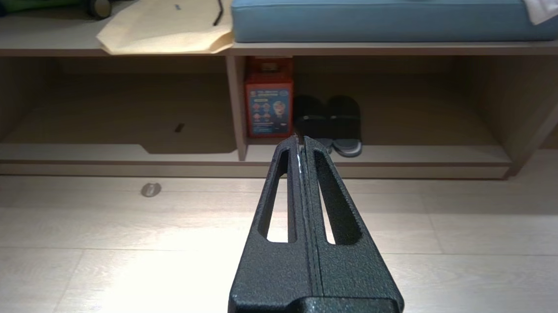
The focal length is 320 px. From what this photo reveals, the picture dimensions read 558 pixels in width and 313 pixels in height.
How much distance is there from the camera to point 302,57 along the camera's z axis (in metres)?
1.251

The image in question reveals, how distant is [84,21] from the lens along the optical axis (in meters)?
0.802

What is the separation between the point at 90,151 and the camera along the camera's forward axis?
38.40 inches

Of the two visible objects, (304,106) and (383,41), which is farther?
(304,106)

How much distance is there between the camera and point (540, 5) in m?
0.651

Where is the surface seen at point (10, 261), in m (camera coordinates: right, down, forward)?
(-0.688, 0.269, 0.790)

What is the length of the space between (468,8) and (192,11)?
2.118 feet

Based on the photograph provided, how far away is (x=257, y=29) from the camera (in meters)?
0.695

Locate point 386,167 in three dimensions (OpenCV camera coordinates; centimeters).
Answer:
(32.0, 3.2, 95.2)

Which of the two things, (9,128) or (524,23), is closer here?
(524,23)

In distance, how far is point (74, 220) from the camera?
2.880 ft

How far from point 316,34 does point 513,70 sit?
2.123 feet

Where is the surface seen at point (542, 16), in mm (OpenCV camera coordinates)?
(534, -285, 659)

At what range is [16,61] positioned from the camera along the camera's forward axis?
1068 millimetres

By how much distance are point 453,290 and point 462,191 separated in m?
0.327

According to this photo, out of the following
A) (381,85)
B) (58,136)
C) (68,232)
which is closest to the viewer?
(68,232)

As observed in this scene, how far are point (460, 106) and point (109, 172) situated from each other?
46.98 inches

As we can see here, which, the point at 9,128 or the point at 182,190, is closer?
the point at 182,190

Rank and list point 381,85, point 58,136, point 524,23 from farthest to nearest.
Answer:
point 381,85
point 58,136
point 524,23

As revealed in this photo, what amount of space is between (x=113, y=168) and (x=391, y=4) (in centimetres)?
87.1

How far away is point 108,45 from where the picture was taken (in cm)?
66.7

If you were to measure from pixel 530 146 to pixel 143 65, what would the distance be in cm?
134.3

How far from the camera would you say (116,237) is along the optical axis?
0.841m
